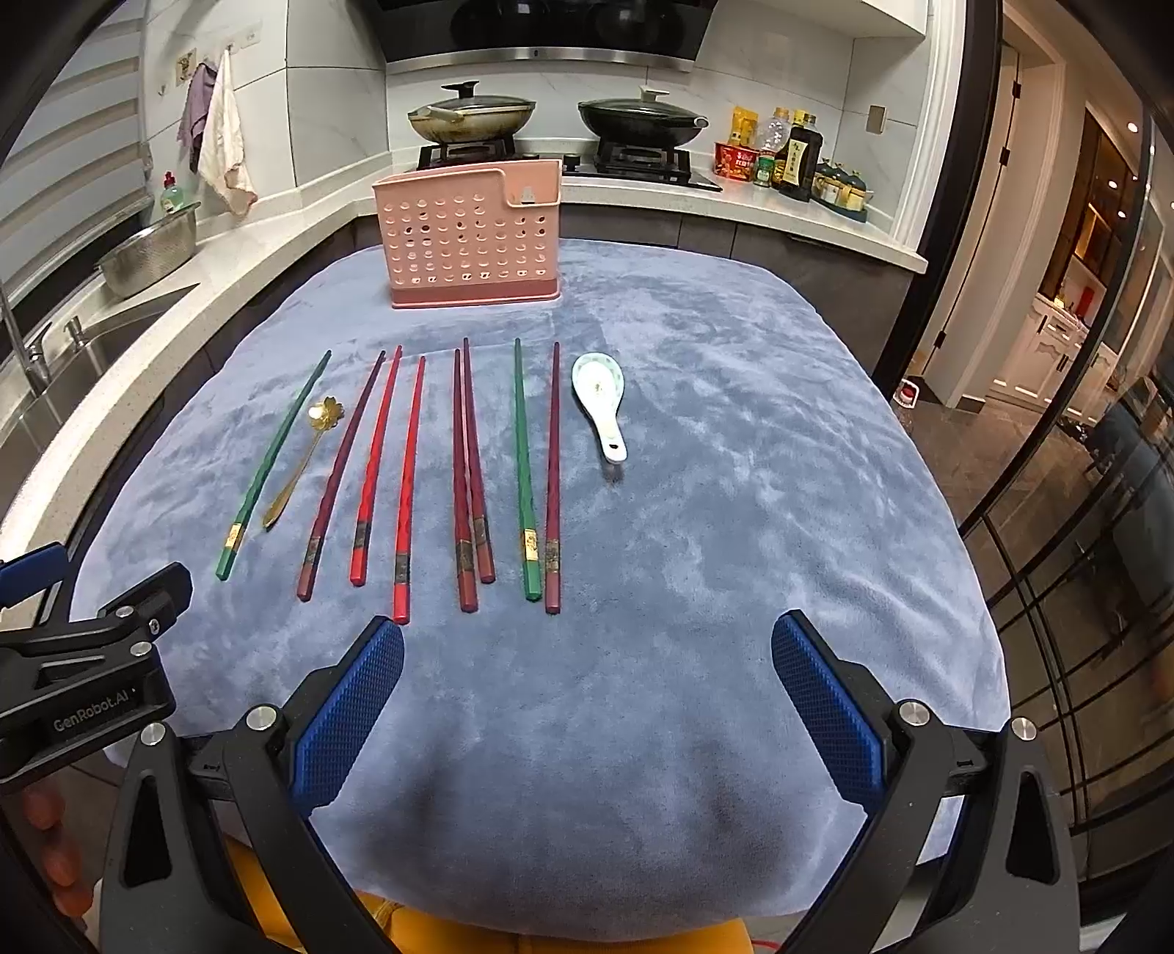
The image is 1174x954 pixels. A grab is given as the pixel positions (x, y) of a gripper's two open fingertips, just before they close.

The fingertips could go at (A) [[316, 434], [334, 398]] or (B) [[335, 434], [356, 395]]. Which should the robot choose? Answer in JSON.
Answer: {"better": "A", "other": "slips"}

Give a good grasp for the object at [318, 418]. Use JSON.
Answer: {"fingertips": [[297, 407], [362, 415]]}

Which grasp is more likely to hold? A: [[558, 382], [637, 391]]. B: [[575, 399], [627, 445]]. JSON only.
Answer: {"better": "A", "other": "slips"}

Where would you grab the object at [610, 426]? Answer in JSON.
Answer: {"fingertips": [[556, 418], [642, 424]]}

